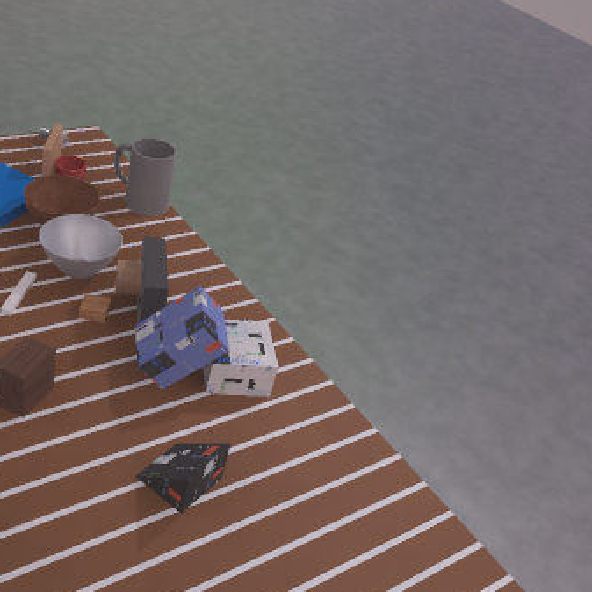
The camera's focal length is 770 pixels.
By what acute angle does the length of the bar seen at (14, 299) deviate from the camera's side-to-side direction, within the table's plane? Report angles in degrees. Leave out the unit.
83
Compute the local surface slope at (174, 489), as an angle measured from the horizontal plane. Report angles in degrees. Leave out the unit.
90
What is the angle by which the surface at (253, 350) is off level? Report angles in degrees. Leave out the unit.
0
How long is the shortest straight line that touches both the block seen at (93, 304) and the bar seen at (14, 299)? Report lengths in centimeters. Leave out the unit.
7.7
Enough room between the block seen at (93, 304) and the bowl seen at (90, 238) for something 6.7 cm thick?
no
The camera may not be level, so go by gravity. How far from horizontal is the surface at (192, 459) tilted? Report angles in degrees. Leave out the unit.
40
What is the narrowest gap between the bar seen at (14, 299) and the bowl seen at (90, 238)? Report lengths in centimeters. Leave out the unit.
2.8
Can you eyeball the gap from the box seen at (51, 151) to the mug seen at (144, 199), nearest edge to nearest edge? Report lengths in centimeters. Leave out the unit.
9.2
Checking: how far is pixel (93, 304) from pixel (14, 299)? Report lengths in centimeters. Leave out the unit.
10.2
